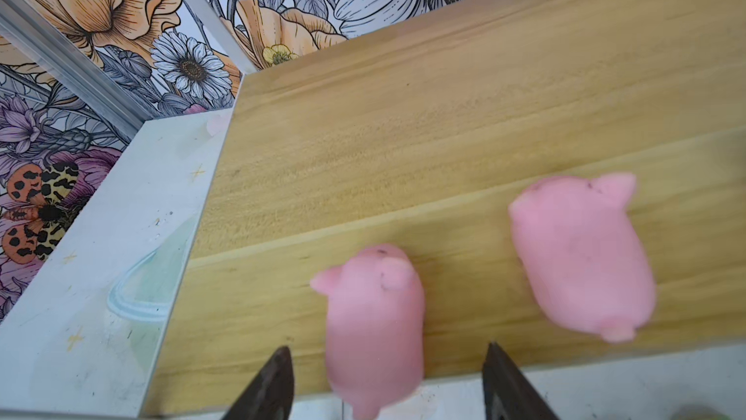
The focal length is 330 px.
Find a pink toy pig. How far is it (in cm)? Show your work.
Position in the image: (372, 288)
Opposite edges: (326, 342), (422, 324)
Size in pixels = √((422 - 326)² + (342 - 324)²) = 98 px
True size ≈ 2.8 cm
Distance = focal length × true size / size in pixels = 330 × 2.8 / 98 = 9.4 cm
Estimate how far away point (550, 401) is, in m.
0.219
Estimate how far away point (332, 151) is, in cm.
17.2
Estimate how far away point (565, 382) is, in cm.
22.2
